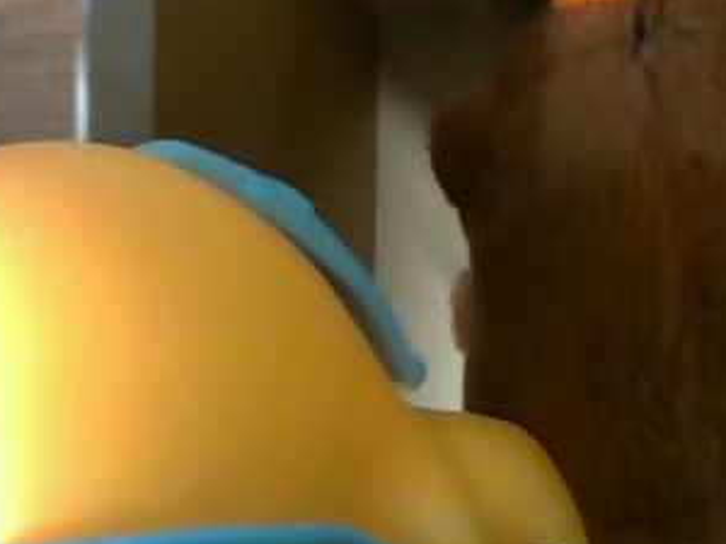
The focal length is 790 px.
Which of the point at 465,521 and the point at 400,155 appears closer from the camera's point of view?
the point at 465,521

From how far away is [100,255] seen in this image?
0.271ft

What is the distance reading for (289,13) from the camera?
15.5 centimetres

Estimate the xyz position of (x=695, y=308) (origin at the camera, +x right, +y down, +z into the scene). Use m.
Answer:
(0.048, 0.005, 0.107)

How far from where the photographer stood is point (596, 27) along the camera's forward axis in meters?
0.12

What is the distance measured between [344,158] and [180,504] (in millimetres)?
115

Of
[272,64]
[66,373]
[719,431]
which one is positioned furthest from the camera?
[272,64]

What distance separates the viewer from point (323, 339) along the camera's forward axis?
88 mm

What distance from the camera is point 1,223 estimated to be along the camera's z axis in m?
0.08

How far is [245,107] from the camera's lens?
138mm

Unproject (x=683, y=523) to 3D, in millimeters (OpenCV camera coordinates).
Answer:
(46, 36, 105)

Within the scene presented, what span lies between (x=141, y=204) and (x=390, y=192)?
0.12 meters

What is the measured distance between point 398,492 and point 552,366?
0.04 meters

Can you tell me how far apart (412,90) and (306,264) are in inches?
4.54

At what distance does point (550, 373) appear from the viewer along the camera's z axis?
11.4cm

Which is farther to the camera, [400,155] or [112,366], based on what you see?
[400,155]

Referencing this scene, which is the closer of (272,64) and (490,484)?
(490,484)

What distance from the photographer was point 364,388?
8.8cm

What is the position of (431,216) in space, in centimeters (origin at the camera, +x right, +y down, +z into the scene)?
(1.8, -1.4, 19.6)

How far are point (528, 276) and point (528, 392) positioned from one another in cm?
1.8

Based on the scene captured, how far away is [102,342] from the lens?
0.08 m

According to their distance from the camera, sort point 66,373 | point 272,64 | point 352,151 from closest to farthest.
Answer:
point 66,373 → point 272,64 → point 352,151
